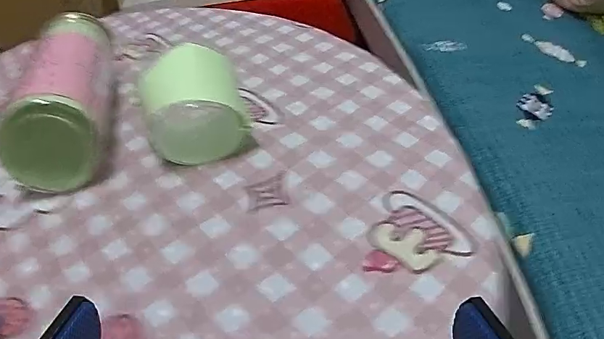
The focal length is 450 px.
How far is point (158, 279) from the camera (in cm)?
20.8
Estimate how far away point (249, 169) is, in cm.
25.8
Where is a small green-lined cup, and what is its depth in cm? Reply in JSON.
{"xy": [191, 99], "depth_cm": 23.1}
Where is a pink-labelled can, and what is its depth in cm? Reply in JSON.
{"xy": [54, 122], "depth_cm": 22.7}
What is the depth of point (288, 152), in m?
0.266
